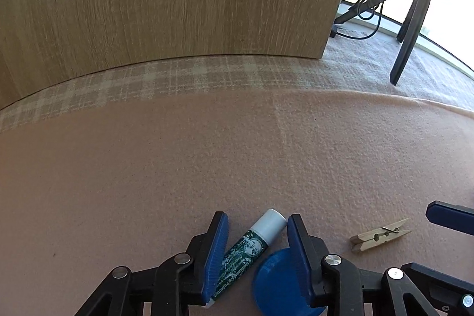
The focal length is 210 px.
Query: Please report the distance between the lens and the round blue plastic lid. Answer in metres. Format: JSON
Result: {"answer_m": 0.097}
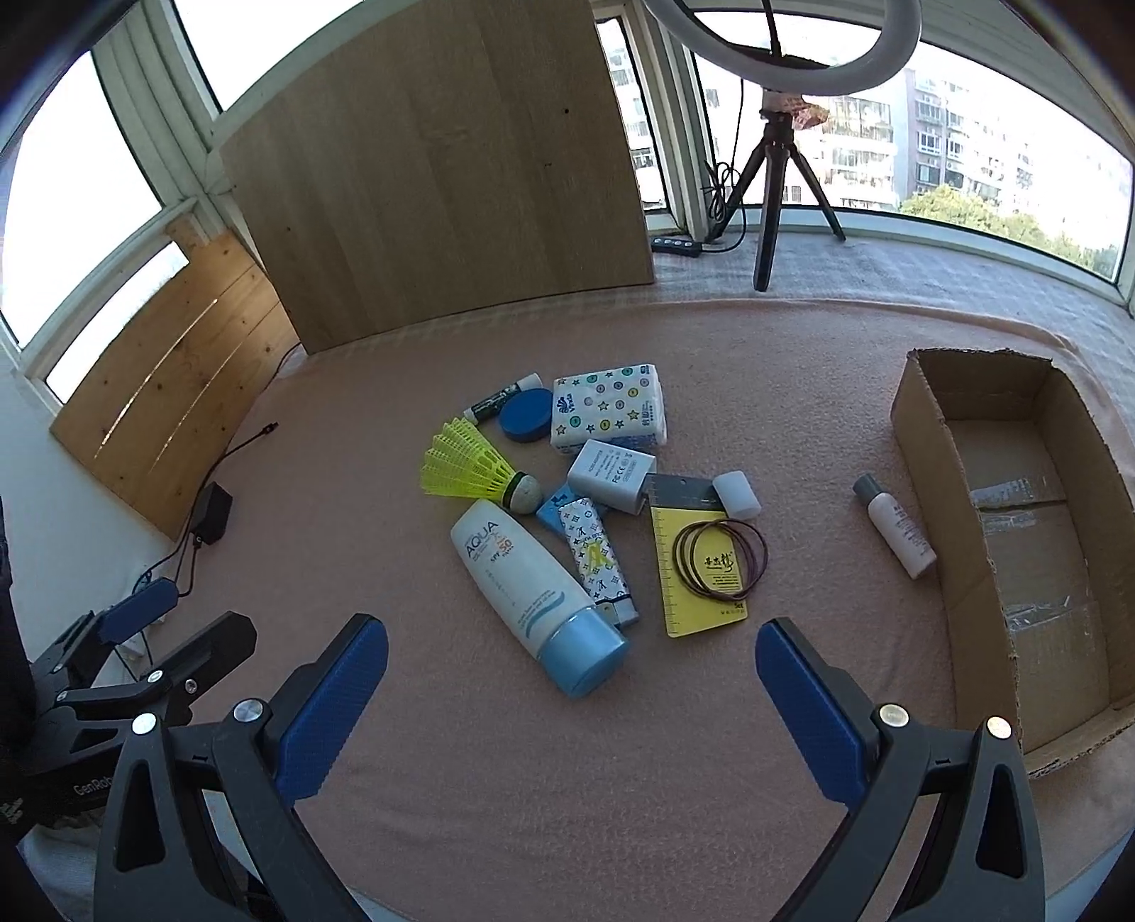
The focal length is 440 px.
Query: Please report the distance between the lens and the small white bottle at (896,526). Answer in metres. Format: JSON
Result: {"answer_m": 0.201}
